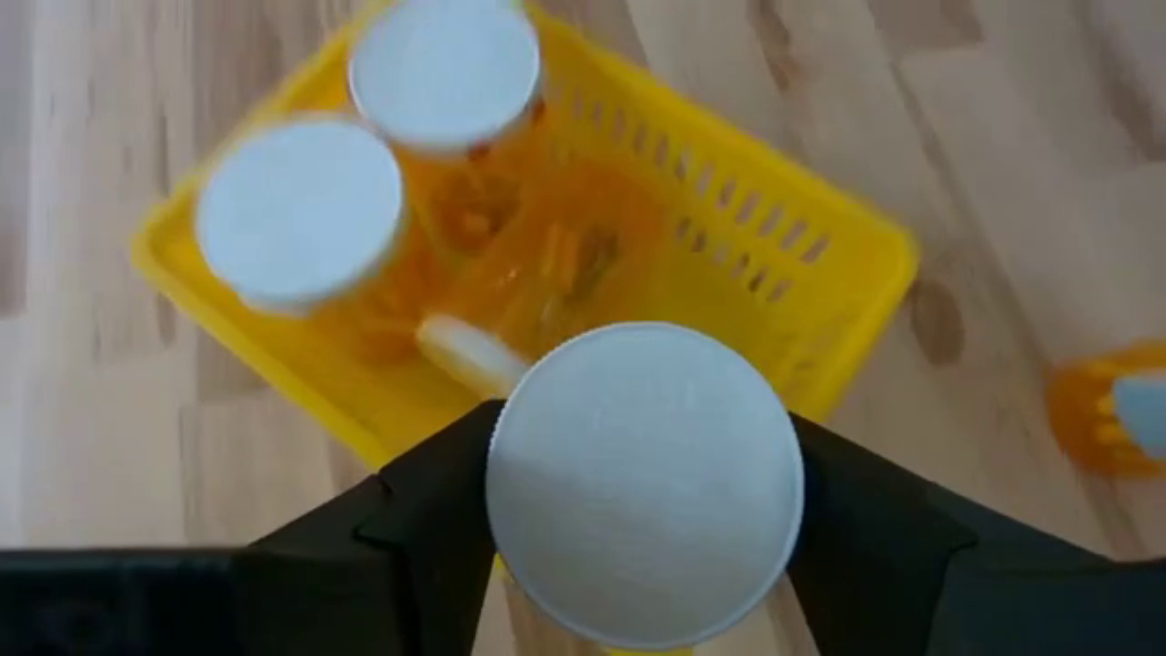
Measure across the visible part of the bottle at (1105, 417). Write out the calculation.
Physical size ≈ 3.5 cm
Endpoints: (1105, 356), (1105, 472)
Apparent size = 472 - 356 = 116 px
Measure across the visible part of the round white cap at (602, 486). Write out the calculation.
Physical size ≈ 4.3 cm
Endpoints: (487, 486), (802, 486)
Apparent size = 802 - 487 = 315 px
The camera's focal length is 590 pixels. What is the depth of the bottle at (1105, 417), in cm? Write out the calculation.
Depth = focal length · physical size / apparent size = 590 · 3.5 / 116 = 17.8 cm
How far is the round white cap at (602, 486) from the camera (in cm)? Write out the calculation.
Depth = focal length · physical size / apparent size = 590 · 4.3 / 315 = 8.1 cm
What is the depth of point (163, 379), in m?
0.184
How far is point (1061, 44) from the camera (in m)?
0.227
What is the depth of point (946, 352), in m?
0.190
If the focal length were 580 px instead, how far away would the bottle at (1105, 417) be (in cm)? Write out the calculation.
Depth = focal length · physical size / apparent size = 580 · 3.5 / 116 = 17.5 cm
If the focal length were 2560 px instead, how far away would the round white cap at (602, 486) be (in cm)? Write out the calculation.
Depth = focal length · physical size / apparent size = 2560 · 4.3 / 315 = 34.9 cm
